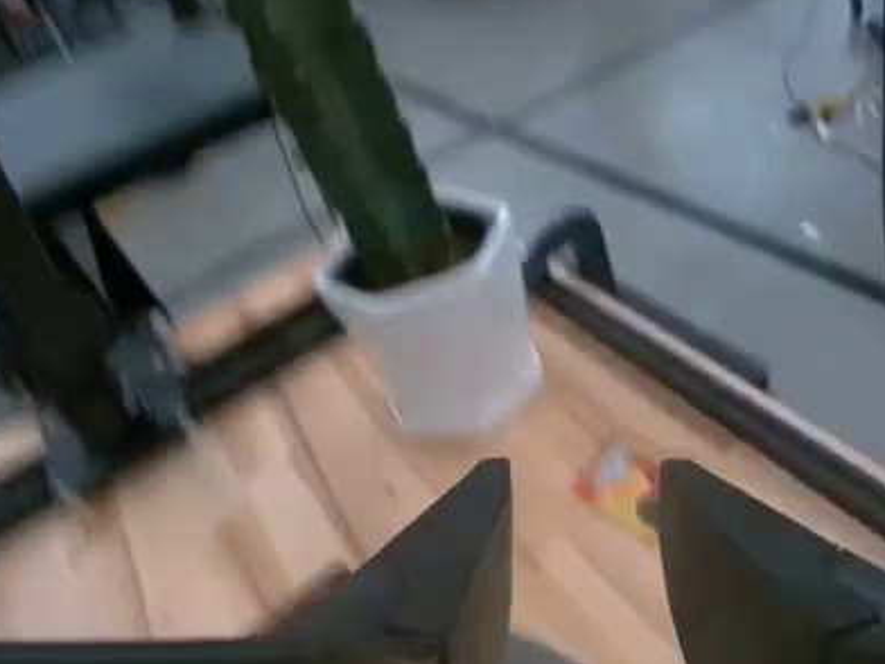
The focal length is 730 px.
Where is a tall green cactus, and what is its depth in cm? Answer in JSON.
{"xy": [290, 7], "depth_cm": 37.6}
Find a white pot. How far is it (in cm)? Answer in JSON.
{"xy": [441, 328], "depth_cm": 48.1}
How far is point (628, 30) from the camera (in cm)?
346.0
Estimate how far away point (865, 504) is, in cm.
41.8
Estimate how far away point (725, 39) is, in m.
3.08
